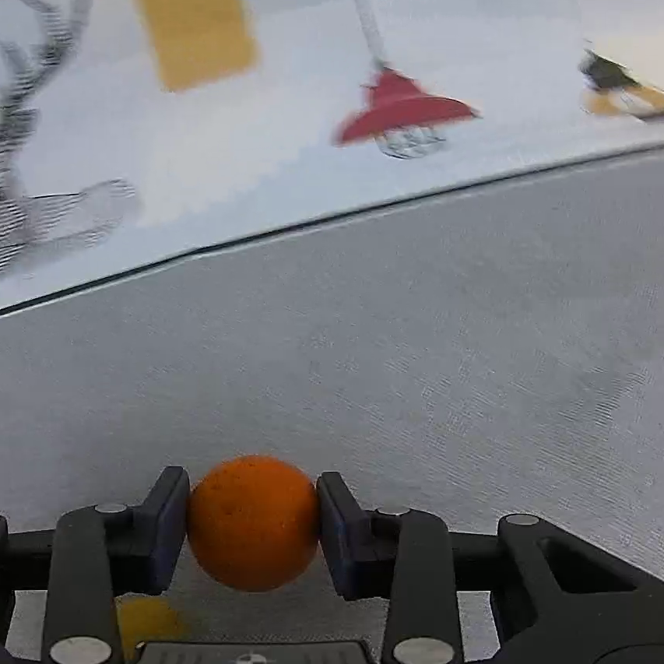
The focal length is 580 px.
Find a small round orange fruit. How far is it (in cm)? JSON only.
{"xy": [252, 518], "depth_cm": 12.4}
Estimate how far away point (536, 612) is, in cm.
6.2
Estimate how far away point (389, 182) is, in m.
0.28
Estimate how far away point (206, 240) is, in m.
0.29
